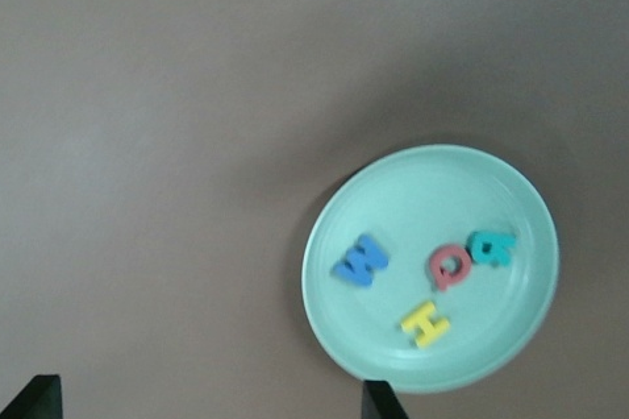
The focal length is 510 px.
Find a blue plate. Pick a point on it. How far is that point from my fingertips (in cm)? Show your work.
Where the fingertips would meet: pixel (212, 405), depth ≈ 16.4 cm
Blue plate: pixel (420, 199), depth ≈ 40.4 cm
Ahead = object depth - fingertip depth = 40.4 - 16.4 = 24.0 cm
Right of the fingertips ≈ 15.0 cm
Down from the fingertips ≈ -7.2 cm
Straight-line distance = sqrt(ahead^2 + right^2 + down^2) = sqrt(24.0^2 + 15.0^2 + (-7.2)^2) = 29.2 cm
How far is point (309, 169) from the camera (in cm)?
40.2
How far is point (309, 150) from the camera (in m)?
0.399
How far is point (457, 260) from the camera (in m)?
0.413
